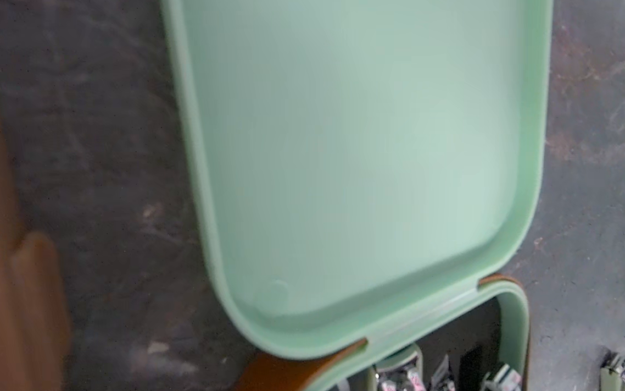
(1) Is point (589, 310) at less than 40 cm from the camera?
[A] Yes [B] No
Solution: A
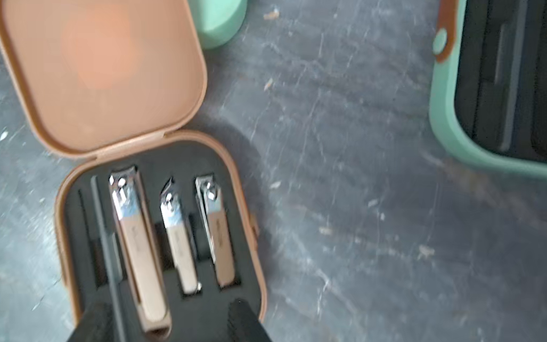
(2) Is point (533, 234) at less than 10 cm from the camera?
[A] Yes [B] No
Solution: B
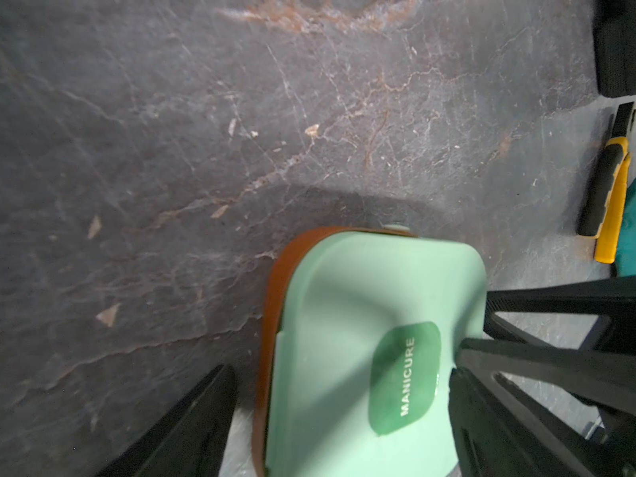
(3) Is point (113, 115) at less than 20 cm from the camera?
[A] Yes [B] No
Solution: A
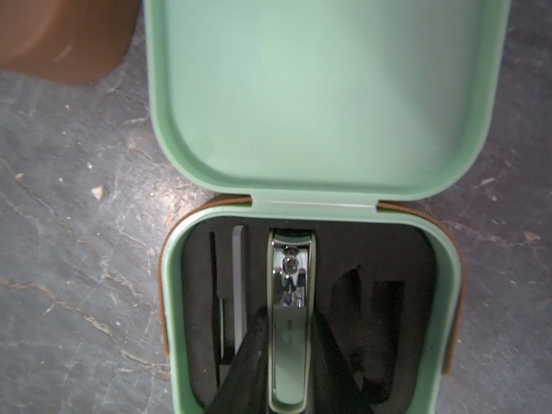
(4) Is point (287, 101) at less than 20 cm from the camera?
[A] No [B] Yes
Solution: B
